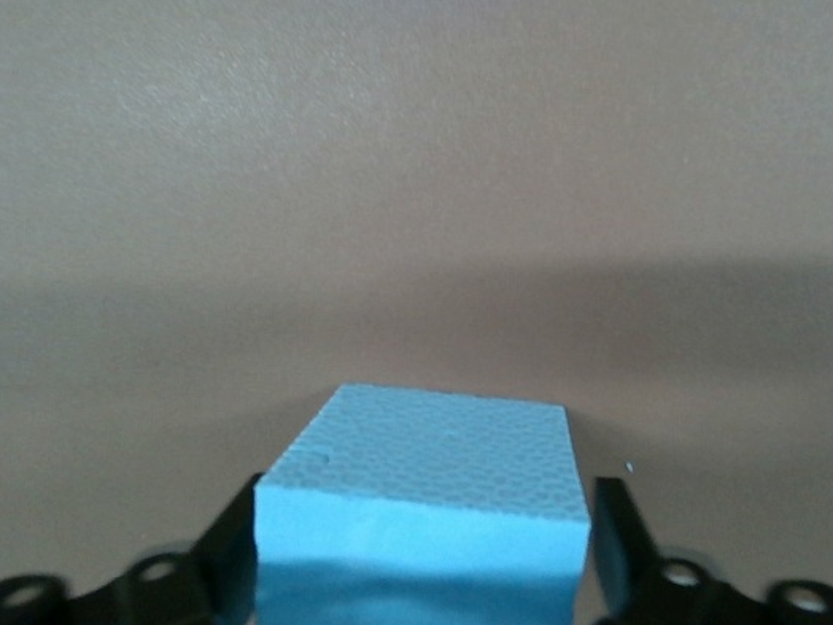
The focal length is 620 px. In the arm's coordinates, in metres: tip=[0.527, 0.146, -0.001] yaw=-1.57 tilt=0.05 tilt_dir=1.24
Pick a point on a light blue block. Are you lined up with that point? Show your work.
Light blue block: pixel (422, 519)
Going straight down, the gripper lands at: (443, 498)
Gap right in the picture ≈ 0.002 m
Gap up in the picture ≈ 0.021 m (measured parallel to the ground, though from here the point appears below the landing spot)
Picture right, in the arm's axes = (cos(yaw), sin(yaw)) = (cos(-1.57), sin(-1.57)) = (0.001, -1.000)
Picture up, in the arm's axes = (-sin(yaw), cos(yaw)) = (1.000, 0.001)
Move = gap right × picture right + gap up × picture up = 0.002 × (0.001, -1.000) + 0.021 × (1.000, 0.001) = (0.021, -0.002) m
New position = tip + move = (0.527, 0.146) + (0.021, -0.002) = (0.548, 0.144) m
Length of the move = √(0.021² + (-0.002)²) = 0.021 m
Lined up (within 0.02 m)? 0.021 ≥ 0.02, so no
